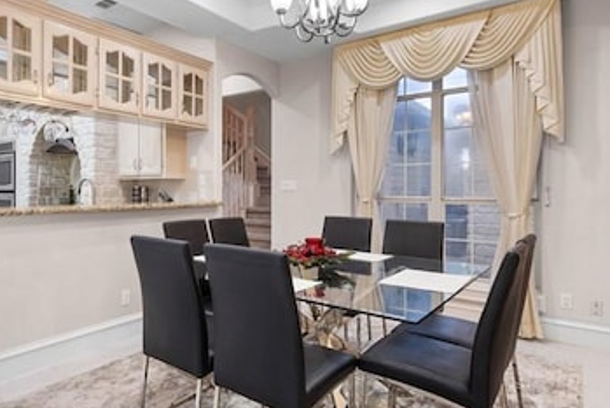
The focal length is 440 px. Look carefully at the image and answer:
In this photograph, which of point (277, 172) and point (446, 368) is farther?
point (277, 172)

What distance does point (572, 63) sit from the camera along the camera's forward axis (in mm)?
3899

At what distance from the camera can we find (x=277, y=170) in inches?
206

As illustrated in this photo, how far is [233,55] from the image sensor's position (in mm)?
4449

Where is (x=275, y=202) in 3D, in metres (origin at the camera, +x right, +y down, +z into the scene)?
(-0.39, -0.03, 5.25)

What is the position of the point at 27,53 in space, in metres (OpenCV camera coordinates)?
(-1.80, -0.98, 2.52)

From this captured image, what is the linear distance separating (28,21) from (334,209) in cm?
339

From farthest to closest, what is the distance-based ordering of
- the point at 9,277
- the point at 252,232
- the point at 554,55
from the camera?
the point at 252,232 → the point at 554,55 → the point at 9,277

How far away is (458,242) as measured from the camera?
447cm

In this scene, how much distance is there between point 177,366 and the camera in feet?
6.72

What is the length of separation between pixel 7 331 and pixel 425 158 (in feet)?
12.6

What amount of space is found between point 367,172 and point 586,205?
1.67m

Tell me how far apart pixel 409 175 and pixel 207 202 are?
78.9 inches

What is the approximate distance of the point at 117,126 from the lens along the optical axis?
4645 millimetres

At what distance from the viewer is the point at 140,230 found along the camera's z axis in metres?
3.47

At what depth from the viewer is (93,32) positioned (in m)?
2.96

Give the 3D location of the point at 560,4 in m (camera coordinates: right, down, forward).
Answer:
(1.90, -1.56, 3.83)

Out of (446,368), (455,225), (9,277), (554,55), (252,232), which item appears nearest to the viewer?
(446,368)

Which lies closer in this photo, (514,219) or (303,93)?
(514,219)

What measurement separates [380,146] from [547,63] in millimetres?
1432

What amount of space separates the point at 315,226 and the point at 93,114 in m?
2.72

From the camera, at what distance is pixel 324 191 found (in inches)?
196

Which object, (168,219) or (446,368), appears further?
(168,219)
